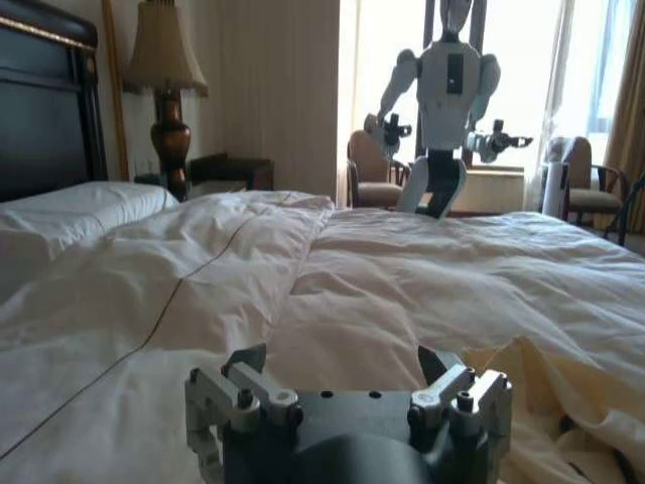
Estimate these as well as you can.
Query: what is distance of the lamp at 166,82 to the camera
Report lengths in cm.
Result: 173.7 centimetres
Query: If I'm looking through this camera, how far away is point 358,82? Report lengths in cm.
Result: 409.2 centimetres
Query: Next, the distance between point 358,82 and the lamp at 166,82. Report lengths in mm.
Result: 2801 millimetres
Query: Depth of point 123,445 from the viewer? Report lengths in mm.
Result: 320 millimetres
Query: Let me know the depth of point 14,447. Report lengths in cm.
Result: 30.5 centimetres
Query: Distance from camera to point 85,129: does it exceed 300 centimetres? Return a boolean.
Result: false
